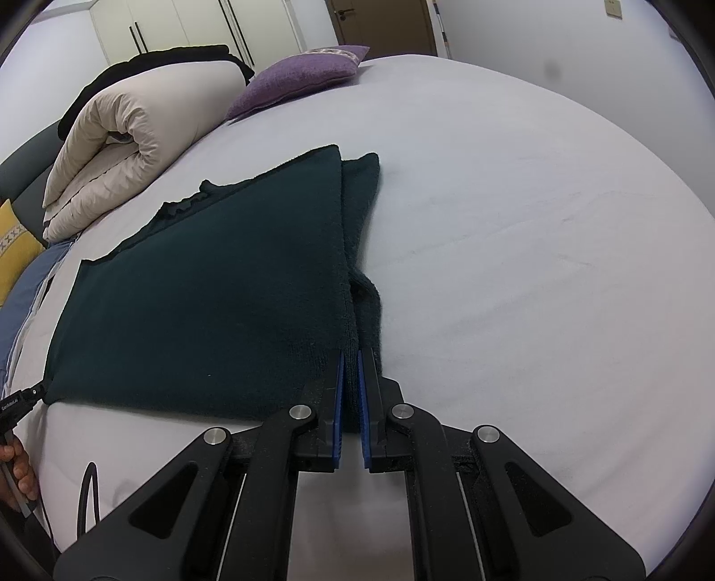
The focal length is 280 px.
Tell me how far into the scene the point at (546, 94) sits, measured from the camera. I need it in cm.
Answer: 32.7 cm
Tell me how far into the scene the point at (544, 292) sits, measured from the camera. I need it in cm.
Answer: 12.8 cm
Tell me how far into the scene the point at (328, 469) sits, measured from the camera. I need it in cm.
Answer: 6.6 cm
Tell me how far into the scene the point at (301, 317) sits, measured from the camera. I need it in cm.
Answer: 15.6 cm
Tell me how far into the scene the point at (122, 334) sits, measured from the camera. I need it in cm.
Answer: 19.0 cm
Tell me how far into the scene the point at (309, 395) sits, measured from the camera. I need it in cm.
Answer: 8.9 cm
